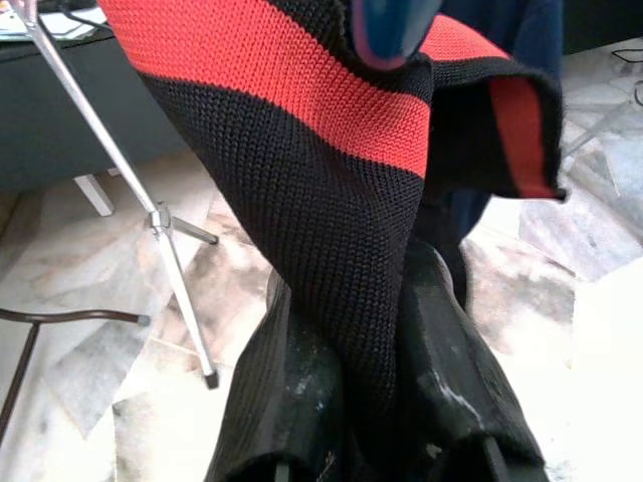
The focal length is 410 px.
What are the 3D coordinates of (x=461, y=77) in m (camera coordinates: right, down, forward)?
(0.029, -0.035, 0.086)

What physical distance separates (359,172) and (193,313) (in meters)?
0.86

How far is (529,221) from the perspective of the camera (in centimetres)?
108.4

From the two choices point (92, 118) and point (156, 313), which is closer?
point (92, 118)

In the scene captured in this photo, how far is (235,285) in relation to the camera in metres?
1.06

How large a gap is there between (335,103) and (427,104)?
0.02m

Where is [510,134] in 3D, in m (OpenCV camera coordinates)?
(0.049, -0.029, 0.107)

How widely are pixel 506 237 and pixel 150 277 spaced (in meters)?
0.96

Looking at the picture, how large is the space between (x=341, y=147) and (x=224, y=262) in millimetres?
1100

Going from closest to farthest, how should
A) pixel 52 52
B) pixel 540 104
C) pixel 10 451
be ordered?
pixel 540 104 < pixel 52 52 < pixel 10 451

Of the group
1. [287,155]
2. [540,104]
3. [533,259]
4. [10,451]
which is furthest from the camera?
[533,259]

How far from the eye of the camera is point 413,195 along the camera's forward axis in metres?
0.07

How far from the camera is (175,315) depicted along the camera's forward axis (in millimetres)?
1008

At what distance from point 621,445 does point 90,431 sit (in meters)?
1.00

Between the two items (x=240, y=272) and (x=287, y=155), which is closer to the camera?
(x=287, y=155)

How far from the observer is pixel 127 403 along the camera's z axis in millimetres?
855

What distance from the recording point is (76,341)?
982mm

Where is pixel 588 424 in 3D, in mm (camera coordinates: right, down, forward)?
(474, 330, 727)

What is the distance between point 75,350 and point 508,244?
3.602 feet

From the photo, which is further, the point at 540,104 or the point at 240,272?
the point at 240,272

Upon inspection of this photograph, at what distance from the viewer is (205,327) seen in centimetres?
97.3

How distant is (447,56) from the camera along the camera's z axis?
0.285ft

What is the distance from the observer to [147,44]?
0.06 m
